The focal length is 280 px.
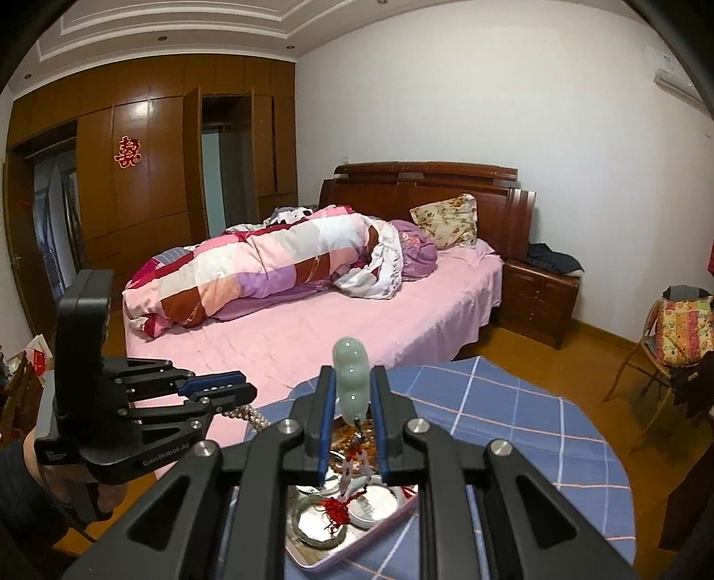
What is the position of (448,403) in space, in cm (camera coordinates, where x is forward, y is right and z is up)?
(39.1, 15.7, -15.4)

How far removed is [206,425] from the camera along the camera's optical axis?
144 millimetres

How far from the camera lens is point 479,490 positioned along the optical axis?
0.061m

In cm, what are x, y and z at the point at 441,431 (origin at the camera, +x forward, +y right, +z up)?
(7.3, 2.8, -3.8)

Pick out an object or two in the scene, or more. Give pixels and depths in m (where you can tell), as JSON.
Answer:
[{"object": "tin", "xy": [357, 544]}, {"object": "pale green jade pendant", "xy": [351, 379], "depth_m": 0.116}]

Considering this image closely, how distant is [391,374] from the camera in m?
0.461

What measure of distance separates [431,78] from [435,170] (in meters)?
0.894

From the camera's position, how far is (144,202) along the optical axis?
205.5 centimetres

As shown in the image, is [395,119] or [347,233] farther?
[395,119]

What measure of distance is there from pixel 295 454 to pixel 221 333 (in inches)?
36.05

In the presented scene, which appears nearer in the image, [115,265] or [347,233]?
[347,233]

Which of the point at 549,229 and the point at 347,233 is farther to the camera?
the point at 549,229

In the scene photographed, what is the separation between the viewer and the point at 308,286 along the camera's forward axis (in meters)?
1.120

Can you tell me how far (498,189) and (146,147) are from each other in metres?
3.166

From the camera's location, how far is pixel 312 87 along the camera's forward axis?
96.89 inches

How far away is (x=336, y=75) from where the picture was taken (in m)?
2.193

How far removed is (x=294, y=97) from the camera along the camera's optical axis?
267.2 cm

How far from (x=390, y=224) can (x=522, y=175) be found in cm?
114.4
